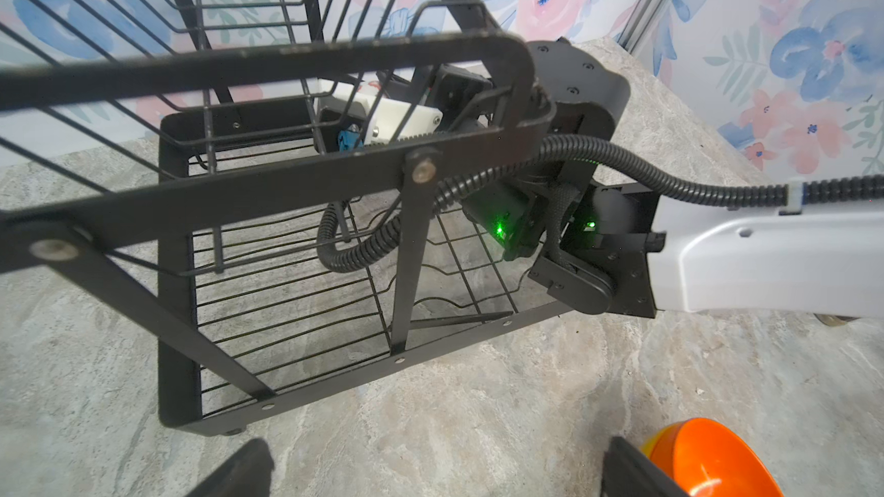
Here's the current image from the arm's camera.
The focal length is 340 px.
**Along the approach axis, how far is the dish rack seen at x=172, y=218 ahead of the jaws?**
2.7 centimetres

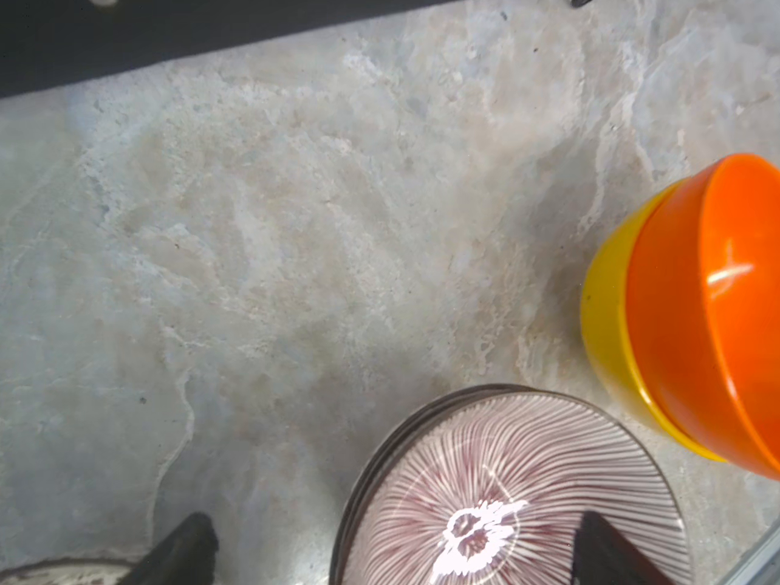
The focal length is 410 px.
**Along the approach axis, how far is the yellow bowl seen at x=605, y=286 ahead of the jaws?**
9.1 centimetres

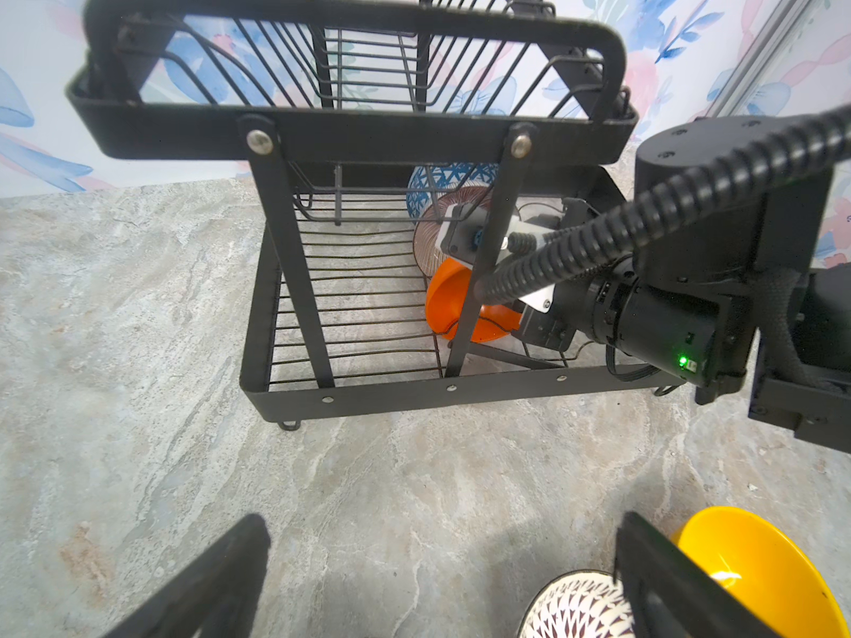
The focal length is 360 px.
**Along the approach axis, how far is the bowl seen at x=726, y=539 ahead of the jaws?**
10.9 centimetres

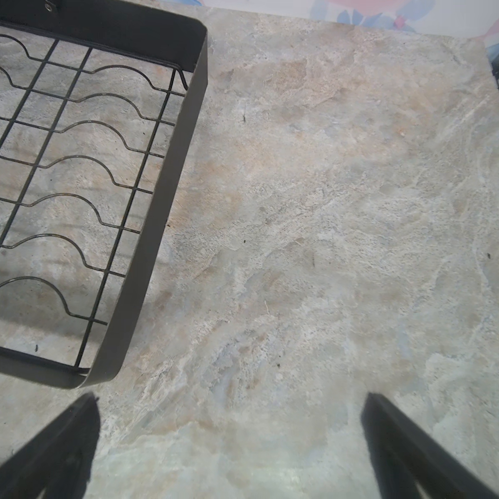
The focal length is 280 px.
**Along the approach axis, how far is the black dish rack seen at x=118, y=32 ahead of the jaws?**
26.6 centimetres

